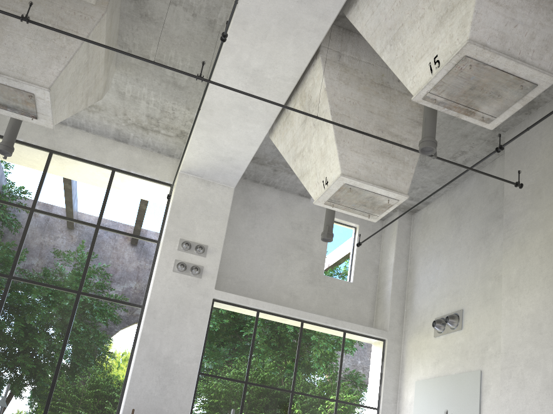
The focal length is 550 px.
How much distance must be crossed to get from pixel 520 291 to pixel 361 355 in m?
31.8

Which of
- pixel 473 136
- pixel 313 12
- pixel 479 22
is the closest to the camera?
pixel 479 22

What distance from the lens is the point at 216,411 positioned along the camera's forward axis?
25428 mm

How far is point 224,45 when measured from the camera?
948cm

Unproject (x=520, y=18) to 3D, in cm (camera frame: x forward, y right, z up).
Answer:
(613, 257, 197)

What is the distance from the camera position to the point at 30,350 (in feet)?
74.9

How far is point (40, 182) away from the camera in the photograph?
518 inches

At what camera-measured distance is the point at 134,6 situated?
1009 cm

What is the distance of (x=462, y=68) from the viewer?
21.0ft

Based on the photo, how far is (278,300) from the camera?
1390 centimetres

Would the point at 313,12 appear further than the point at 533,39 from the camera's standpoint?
Yes

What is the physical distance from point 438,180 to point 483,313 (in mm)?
3746

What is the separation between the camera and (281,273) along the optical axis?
14.2 metres

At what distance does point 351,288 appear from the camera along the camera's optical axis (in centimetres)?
1473

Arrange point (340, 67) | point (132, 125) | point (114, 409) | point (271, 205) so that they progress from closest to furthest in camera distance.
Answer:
1. point (340, 67)
2. point (132, 125)
3. point (271, 205)
4. point (114, 409)

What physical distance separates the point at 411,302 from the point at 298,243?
333cm

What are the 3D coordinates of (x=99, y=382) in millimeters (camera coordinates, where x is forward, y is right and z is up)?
(23453, -7839, -7722)

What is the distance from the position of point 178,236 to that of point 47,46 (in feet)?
18.7

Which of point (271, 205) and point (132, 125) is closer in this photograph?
point (132, 125)

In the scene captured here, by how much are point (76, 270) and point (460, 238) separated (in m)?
21.0

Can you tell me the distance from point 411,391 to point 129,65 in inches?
375

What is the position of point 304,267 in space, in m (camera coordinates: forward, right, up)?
(14.52, 0.76, -1.61)

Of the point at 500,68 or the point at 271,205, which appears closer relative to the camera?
the point at 500,68
